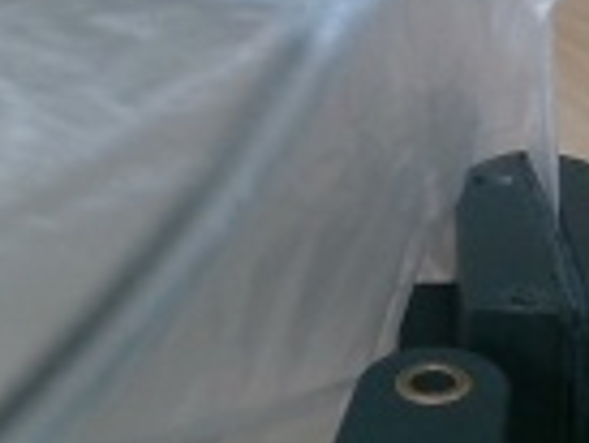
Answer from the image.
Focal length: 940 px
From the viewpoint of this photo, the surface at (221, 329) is 0.222 m away.
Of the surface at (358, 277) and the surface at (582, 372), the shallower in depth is the surface at (582, 372).
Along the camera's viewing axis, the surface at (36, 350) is 0.225 m out.
